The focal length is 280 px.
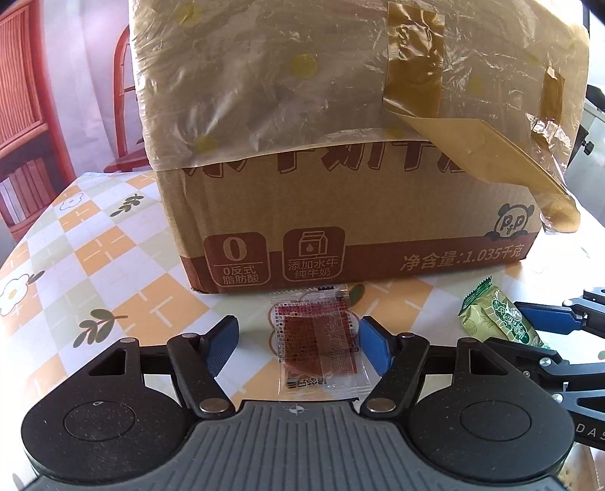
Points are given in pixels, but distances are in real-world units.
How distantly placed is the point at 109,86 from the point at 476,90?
0.577m

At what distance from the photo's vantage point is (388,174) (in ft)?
0.443

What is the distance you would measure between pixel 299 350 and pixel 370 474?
118mm

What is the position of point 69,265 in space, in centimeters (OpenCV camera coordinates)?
(-21.6, 1.0, 20.5)

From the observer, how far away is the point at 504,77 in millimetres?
96

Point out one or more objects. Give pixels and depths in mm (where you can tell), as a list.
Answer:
- table (94, 242): 231 mm
- big brown box (340, 211): 148 mm
- small clear packet (318, 340)

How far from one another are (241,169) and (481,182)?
139 mm

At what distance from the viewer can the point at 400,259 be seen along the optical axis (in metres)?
0.179

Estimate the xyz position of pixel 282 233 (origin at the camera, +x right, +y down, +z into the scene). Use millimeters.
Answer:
(-8, -12, 154)

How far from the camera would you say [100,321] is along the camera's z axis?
0.538ft

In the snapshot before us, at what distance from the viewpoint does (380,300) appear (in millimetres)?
183

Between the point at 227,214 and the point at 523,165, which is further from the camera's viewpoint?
the point at 227,214

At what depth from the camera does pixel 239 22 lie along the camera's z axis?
80 mm

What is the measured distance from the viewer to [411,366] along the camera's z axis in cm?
7.7

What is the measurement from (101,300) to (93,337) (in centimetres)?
3.4

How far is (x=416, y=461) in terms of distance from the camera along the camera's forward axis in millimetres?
41

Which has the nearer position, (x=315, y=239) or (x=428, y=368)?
(x=428, y=368)

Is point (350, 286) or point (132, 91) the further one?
point (132, 91)
